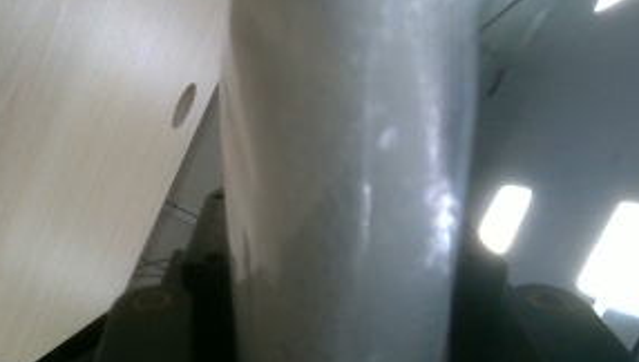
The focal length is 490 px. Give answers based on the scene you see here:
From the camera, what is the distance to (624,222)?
148.1cm

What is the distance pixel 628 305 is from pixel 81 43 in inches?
57.34

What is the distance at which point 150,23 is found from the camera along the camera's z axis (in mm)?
335

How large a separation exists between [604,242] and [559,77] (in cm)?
91.2

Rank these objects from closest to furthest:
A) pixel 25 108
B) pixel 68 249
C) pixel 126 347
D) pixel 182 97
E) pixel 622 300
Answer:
pixel 126 347 < pixel 25 108 < pixel 68 249 < pixel 182 97 < pixel 622 300

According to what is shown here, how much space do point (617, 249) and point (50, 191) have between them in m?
1.550

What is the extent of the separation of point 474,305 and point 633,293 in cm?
150.0

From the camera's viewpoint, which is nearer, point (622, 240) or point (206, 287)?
point (206, 287)

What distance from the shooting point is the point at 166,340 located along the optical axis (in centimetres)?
6.2

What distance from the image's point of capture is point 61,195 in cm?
31.6

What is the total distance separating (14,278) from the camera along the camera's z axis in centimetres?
30.1

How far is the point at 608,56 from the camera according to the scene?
1.932 metres

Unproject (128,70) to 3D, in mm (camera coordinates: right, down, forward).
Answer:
(-135, -78, 333)

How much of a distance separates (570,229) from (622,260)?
1.018 ft

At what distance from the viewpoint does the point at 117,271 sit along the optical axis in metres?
0.534

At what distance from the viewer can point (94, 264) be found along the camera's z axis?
0.448 metres

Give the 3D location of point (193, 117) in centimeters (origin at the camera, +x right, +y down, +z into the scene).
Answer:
(-14.7, -7.4, 55.3)

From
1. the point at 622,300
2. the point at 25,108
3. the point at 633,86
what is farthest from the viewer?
the point at 633,86

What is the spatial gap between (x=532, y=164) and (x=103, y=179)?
2.026 metres

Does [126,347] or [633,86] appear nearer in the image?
[126,347]

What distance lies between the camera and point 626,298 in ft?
4.382

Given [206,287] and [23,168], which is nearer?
[206,287]

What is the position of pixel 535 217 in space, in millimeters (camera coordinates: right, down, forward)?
(829, 144, 1957)
